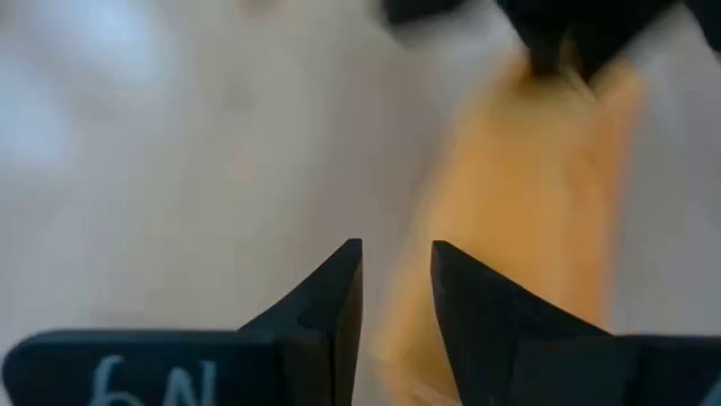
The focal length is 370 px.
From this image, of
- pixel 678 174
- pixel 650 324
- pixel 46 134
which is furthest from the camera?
pixel 46 134

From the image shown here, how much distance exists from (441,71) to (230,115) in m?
0.127

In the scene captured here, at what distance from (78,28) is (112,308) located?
209 millimetres

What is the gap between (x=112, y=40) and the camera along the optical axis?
248mm

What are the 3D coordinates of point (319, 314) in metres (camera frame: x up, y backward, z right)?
(-0.019, -0.064, -0.007)

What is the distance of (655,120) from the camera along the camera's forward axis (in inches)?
7.67

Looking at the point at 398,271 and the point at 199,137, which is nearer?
the point at 398,271

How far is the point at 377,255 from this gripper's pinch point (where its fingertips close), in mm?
64

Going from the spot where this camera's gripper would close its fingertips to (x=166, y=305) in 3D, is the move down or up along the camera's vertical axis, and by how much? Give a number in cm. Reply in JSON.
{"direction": "down", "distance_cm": 2.8}

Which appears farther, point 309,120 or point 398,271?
point 309,120

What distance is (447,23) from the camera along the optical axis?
0.411ft

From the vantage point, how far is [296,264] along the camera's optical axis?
0.569 ft

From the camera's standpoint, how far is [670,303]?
155 mm

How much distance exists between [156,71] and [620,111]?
0.278 meters

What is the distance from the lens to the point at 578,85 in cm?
19.5

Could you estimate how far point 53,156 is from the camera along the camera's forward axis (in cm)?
21.0

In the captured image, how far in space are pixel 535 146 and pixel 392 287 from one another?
10.4 cm

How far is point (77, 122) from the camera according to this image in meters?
0.219

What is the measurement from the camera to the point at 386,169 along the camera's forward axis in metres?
0.192

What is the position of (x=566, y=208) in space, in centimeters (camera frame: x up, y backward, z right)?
(-0.2, -17.5, 9.9)

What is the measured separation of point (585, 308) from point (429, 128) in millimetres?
114

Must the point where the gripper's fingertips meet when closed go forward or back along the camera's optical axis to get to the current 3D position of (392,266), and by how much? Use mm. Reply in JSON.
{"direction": "forward", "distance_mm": 61}

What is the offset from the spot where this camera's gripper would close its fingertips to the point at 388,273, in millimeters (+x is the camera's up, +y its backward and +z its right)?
(-13, -59, 2)

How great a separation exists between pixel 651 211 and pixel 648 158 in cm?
3.1

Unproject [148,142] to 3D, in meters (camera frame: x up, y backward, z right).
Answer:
(0.035, -0.209, -0.122)

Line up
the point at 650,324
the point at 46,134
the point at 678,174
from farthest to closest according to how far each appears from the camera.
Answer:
the point at 46,134 → the point at 678,174 → the point at 650,324

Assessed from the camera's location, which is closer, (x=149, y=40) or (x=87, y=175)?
(x=87, y=175)
